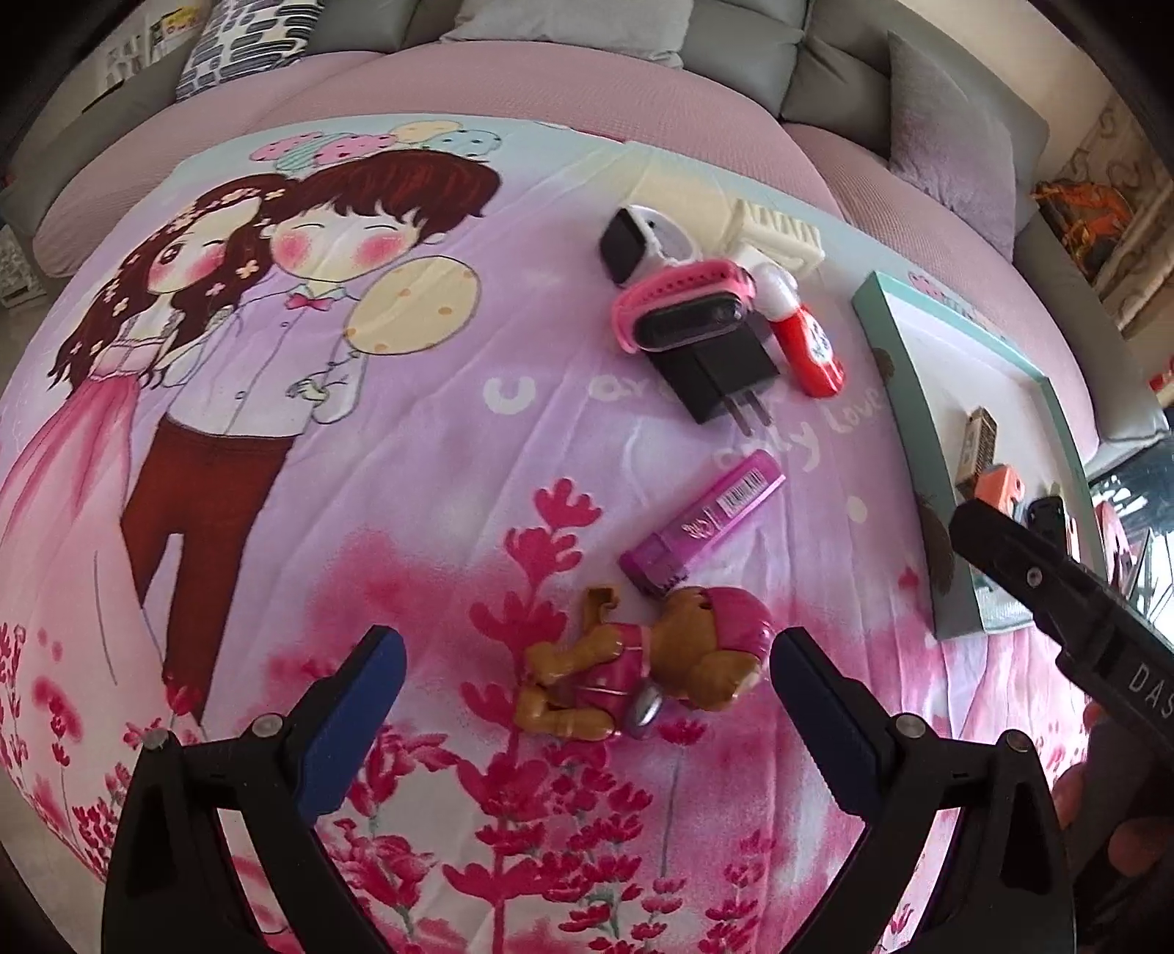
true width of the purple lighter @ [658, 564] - 0.017 m
